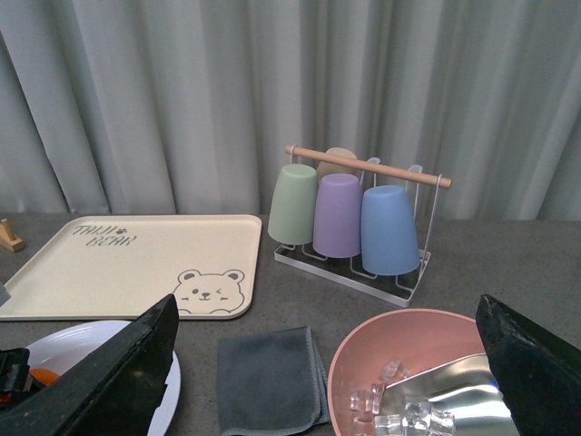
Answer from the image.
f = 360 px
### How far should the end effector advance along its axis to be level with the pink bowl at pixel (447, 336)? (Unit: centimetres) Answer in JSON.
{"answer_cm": 18.7}

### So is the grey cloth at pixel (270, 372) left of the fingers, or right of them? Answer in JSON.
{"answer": "left"}

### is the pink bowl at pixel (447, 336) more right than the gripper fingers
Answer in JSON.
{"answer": true}

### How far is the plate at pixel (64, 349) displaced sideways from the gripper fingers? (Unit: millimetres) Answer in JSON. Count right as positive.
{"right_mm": -279}

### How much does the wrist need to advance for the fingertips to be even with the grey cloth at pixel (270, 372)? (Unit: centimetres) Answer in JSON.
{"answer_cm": 19.6}

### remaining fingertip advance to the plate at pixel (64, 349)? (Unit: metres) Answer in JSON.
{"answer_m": 0.217}

